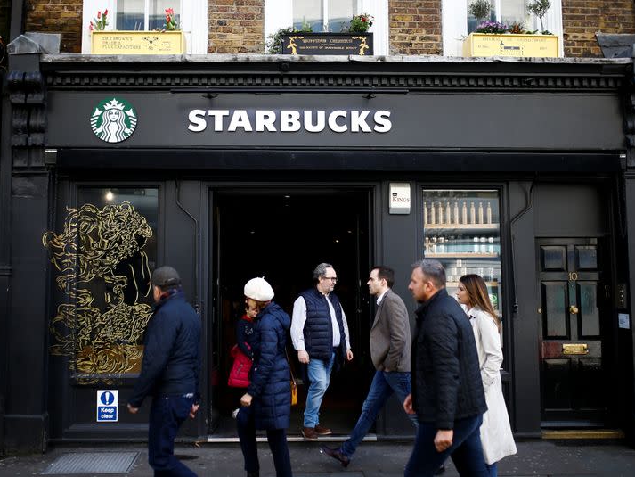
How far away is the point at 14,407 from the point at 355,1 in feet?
21.0

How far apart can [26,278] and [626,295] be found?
273 inches

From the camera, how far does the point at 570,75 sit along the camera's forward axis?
712cm

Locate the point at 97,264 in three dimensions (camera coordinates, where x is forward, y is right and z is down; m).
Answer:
(7.07, -2.62, 0.31)

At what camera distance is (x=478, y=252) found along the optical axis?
7.44m

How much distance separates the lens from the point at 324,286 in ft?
22.7

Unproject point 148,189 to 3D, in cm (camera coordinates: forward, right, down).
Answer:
(716, -204, -59)

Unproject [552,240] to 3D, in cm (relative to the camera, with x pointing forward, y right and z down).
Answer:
(752, 293, 2)

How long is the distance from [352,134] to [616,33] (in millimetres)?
3711

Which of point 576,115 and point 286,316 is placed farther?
point 576,115

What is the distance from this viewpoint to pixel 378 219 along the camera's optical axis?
7.14m

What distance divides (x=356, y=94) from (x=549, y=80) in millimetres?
2293

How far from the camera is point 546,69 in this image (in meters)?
7.09

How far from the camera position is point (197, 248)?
6.99m

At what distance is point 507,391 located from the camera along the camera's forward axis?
23.1ft

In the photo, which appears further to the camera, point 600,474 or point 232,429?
point 232,429

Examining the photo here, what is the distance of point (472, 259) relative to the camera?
24.5 ft

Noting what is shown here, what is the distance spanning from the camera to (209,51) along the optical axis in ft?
24.4

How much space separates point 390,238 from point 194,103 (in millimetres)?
2797

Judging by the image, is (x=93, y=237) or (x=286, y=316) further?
(x=93, y=237)

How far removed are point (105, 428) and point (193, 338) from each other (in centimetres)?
285
